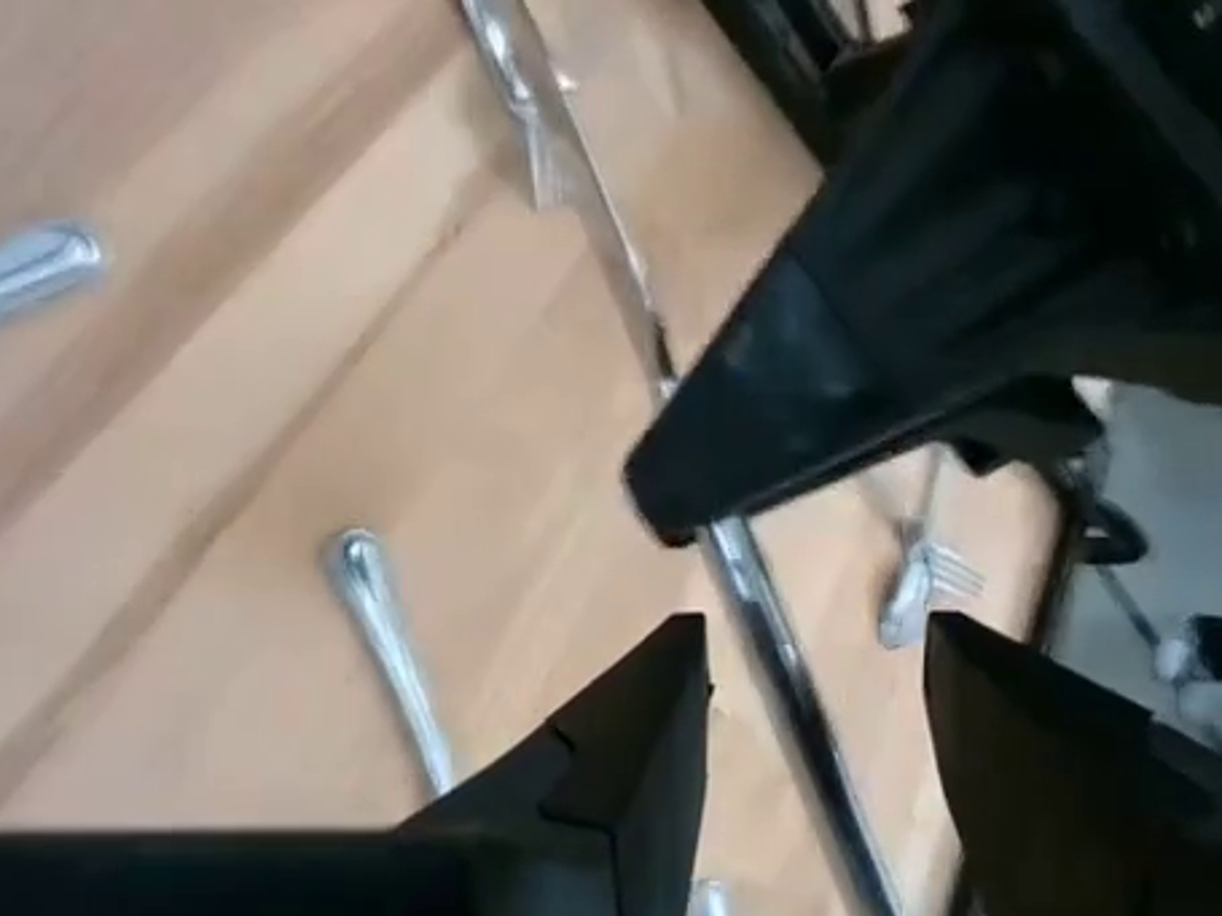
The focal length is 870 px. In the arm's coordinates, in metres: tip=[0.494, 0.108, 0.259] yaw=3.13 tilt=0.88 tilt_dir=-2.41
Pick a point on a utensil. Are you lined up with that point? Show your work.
Utensil: at (47, 259)
Going straight down, the gripper lands at: (264, 644)
Offset right in the picture: about -0.076 m
Offset up in the picture: about 0.115 m
Picture right, in the arm's axes = (cos(yaw), sin(yaw)) = (cos(3.13), sin(3.13)) = (-1.000, 0.012)
Picture up, in the arm's axes = (-sin(yaw), cos(yaw)) = (-0.012, -1.000)
Move = offset right * picture right + offset up * picture up = -0.076 * (-1.000, 0.012) + 0.115 * (-0.012, -1.000) = (0.075, -0.116) m
Goal = tip + move = (0.494, 0.108) + (0.075, -0.116) = (0.569, -0.008) m
Length of the move = sqrt(0.075^2 + (-0.116)^2) = 0.138 m
Lined up (within 0.02 m)? 0.138 >= 0.02, so no
